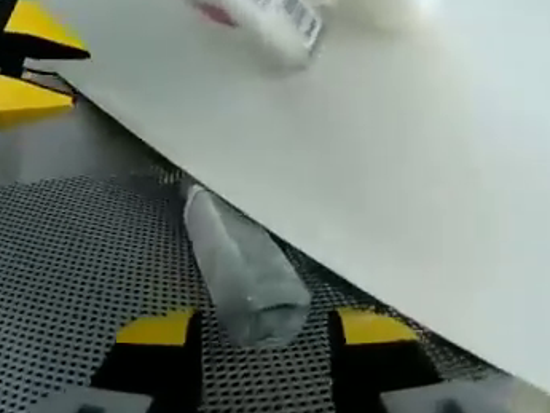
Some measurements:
Question: Point <270, 134> is it farther from camera than point <498, 75>? Reply YES or NO.
Answer: YES

Question: How distant is the tube at <241, 270> from point <123, 2>?
Answer: 9.3 inches

Question: Give an estimate of the distance between point <99, 78> and point <351, 327>.
Answer: 9.4 inches

